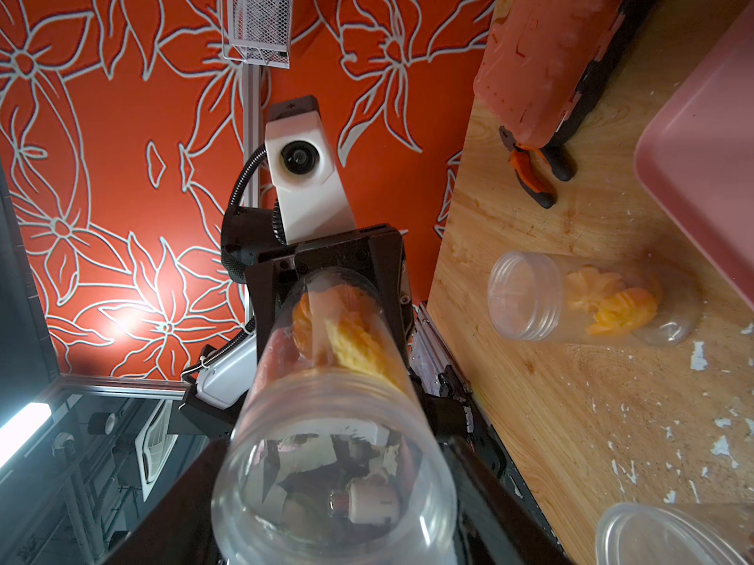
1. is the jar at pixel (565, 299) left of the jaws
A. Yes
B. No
B
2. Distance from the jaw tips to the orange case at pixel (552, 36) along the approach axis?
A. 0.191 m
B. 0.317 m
B
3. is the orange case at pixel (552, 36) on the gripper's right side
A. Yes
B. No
A
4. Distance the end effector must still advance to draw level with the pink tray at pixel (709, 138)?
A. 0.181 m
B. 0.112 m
A
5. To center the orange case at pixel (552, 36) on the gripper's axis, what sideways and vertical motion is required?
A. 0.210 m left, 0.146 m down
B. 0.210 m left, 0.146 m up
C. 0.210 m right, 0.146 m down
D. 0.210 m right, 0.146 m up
D
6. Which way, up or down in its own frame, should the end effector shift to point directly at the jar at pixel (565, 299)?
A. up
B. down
B
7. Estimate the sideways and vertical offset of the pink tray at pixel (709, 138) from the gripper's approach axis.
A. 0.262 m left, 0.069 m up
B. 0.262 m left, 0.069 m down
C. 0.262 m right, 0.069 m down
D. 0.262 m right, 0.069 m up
D
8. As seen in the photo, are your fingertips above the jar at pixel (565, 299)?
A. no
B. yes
A
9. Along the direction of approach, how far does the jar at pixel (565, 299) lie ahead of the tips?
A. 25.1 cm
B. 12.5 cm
B
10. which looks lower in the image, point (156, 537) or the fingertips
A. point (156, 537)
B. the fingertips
A
